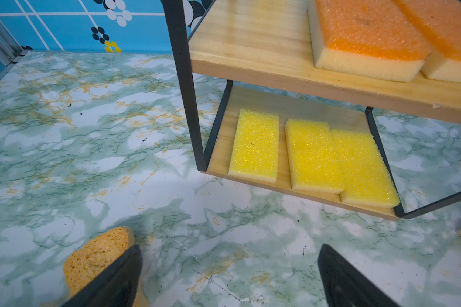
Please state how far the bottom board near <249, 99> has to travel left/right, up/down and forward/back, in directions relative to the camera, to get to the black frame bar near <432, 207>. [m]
0.20 to the right / 0.16 down / 0.15 back
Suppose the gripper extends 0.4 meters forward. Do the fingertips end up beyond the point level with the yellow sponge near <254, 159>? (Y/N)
Y.
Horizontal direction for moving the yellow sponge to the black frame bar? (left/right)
right
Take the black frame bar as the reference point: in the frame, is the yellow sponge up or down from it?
up
